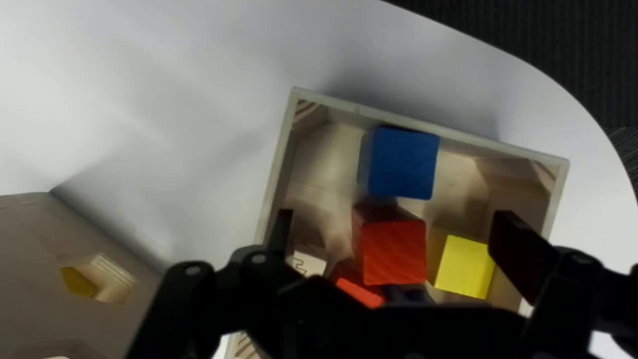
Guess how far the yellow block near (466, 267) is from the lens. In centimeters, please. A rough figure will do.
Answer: 20
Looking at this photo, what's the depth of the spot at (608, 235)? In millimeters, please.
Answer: 232
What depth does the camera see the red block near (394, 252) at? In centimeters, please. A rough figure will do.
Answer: 17
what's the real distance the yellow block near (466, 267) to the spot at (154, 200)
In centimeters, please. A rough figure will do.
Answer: 19
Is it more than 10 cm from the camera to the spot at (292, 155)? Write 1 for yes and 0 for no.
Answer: 1
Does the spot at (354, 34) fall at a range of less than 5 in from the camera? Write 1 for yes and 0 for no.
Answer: 0
